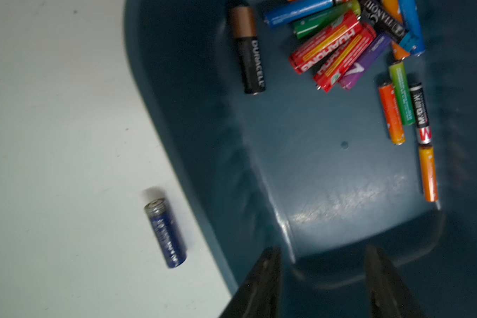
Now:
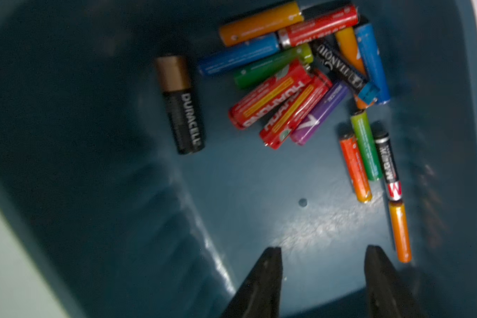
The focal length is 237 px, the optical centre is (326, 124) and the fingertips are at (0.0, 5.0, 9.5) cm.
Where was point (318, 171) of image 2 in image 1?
[359, 115]
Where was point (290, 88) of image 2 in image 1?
[343, 36]
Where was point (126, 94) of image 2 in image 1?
[208, 37]
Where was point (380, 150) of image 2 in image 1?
[414, 97]
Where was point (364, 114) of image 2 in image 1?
[401, 64]
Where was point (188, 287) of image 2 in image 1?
[249, 213]
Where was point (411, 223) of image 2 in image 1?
[438, 166]
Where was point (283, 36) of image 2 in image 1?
out of view
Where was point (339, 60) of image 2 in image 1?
[384, 12]
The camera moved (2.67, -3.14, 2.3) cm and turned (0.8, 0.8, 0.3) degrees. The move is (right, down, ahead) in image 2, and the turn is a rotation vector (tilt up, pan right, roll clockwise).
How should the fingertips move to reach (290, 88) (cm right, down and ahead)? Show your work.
Same point in image 1: (343, 36)
Lens distortion: small
With the camera's turn undone = (343, 36) rotated by (-0.8, -0.8, -0.3) degrees = (339, 40)
Parallax in x = 339 - 290 = 49 px
Pixels from centre = 339 - 326 = 13 px
Depth = (focal length · move right - pixels from centre · move ahead) / parallax = (237 · 2.67 - 13 · 2.3) / 49 = (632.79 - 29.9) / 49 = 602.89 / 49 = 12.3 cm
Right of the camera ≈ -1.9 cm
Down from the camera ≈ -1.7 cm
Offset = (right, down, depth) - fingertips = (-1.9, -1.7, 12.3) - (0.0, 5.0, 9.5) = (-1.9, -6.7, 2.8) cm
Between the fingers? no
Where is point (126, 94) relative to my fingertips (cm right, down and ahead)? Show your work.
Same point in image 1: (208, 37)
Lens distortion: small
With the camera's turn undone = (208, 37) rotated by (-0.8, -0.8, -0.3) degrees = (204, 41)
Parallax in x = 204 - 126 = 78 px
Pixels from centre = 204 - 326 = -122 px
Depth = (focal length · move right - pixels from centre · move ahead) / parallax = (237 · 2.67 - (-122) · 2.3) / 78 = (632.79 - (-280.6)) / 78 = 913.39 / 78 = 11.7 cm
Right of the camera = (x - centre x) · depth / focal length = (126 - 326) · 11.7 / 237 = -9.9 cm
Down from the camera = (y - centre y) · depth / focal length = (94 - 124) · 11.7 / 237 = -1.5 cm
Offset = (right, down, depth) - fingertips = (-9.9, -1.5, 11.7) - (0.0, 5.0, 9.5) = (-9.9, -6.5, 2.2) cm
Between the fingers? no
